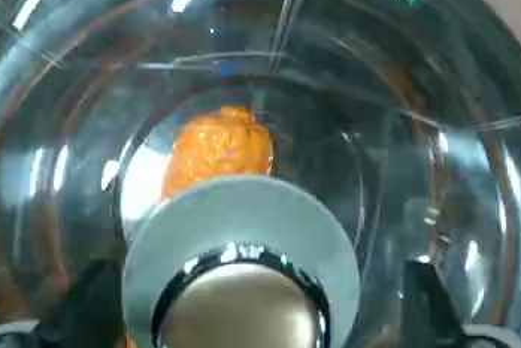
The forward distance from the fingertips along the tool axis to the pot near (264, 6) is 64 millimetres.
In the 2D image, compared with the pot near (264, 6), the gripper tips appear lower.
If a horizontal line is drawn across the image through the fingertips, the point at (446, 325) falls below it.
